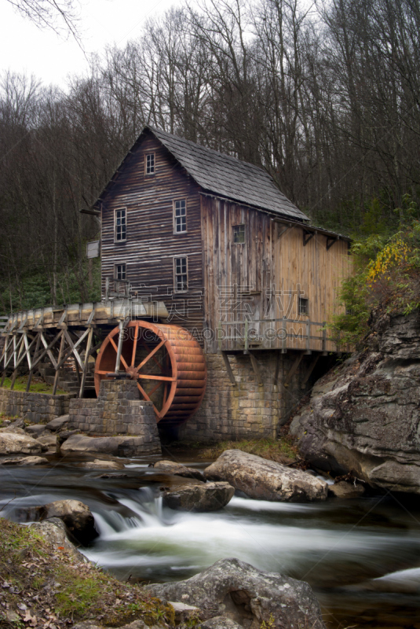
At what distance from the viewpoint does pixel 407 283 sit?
1100cm

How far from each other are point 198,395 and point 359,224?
1089 centimetres

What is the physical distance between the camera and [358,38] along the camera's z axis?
69.8 feet

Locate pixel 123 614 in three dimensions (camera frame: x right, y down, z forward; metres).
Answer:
(-0.68, 2.35, 4.55)

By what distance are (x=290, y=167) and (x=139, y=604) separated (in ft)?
78.9

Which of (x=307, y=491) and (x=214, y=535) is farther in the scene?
(x=307, y=491)

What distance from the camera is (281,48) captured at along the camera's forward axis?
88.3ft

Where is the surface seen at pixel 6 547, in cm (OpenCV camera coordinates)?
(-175, 201, 500)

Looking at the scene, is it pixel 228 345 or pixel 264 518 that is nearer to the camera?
pixel 264 518

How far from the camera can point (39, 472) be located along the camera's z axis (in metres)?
11.7

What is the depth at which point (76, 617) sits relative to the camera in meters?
4.41

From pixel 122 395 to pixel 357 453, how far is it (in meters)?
7.15

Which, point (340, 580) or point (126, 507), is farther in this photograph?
point (126, 507)

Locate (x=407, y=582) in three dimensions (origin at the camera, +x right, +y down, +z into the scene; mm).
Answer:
(2491, 3366, 7297)

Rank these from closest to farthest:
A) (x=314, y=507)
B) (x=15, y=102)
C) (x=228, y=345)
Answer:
1. (x=314, y=507)
2. (x=228, y=345)
3. (x=15, y=102)

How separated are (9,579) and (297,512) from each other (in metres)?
6.57

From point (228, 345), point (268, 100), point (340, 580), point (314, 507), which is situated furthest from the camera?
point (268, 100)

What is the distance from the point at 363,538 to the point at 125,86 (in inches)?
1114

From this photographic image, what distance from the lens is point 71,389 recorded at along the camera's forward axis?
64.1ft

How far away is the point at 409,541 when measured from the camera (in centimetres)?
881

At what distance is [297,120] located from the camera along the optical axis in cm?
2925

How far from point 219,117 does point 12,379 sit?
51.1 feet

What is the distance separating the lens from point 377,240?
1564 centimetres
